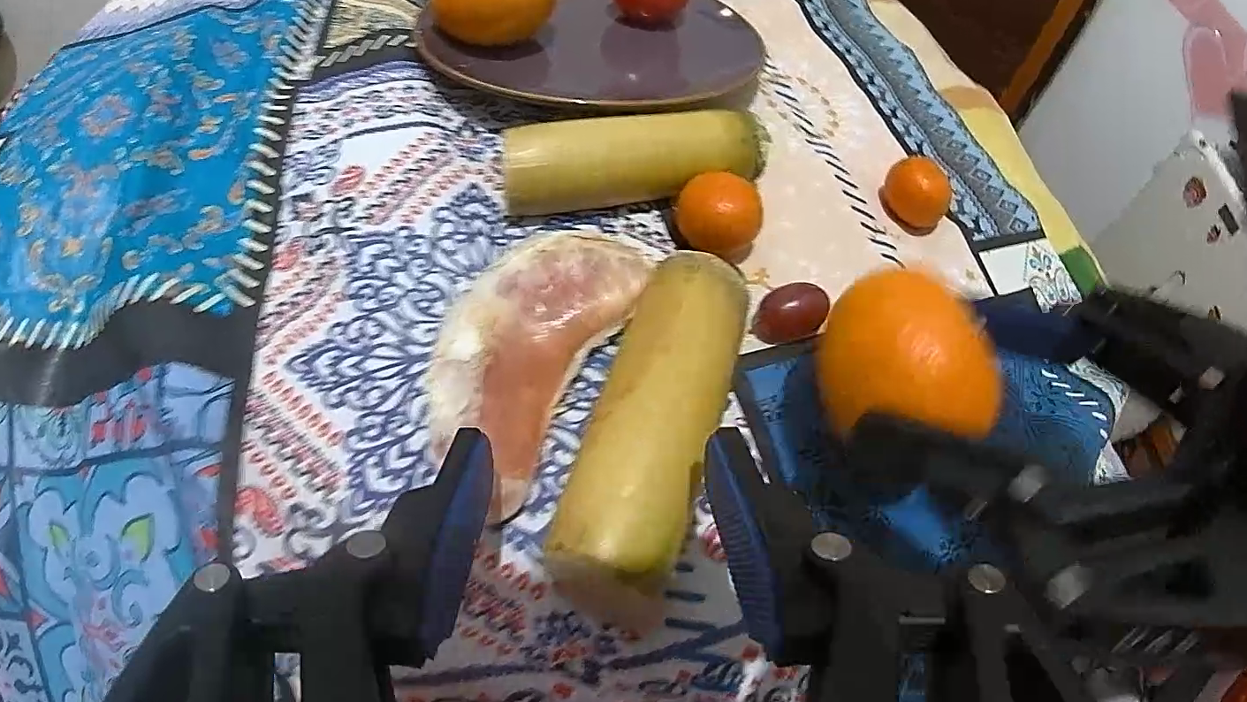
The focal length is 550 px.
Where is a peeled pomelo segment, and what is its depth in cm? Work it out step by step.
Position in the image: (530, 344)
Opposite edges: (444, 318), (567, 387)
Span in pixels = sqrt((567 - 444)**2 + (387 - 318)**2) = 141 px
Real span ~ 4.4 cm
Depth = focal length * real span / span in pixels = 550 * 4.4 / 141 = 17.2 cm
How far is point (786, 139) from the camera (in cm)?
26.2
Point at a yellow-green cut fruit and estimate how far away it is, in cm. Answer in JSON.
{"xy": [645, 423], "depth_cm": 13.9}
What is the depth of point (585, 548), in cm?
12.0
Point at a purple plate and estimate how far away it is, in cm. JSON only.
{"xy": [689, 61], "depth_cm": 28.1}
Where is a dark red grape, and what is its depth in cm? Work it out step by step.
Position in the image: (791, 310)
Opposite edges: (787, 284), (794, 342)
Span in pixels = sqrt((794 - 787)**2 + (342 - 284)**2) = 58 px
Real span ~ 2.1 cm
Depth = focal length * real span / span in pixels = 550 * 2.1 / 58 = 19.9 cm
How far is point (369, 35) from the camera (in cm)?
26.9
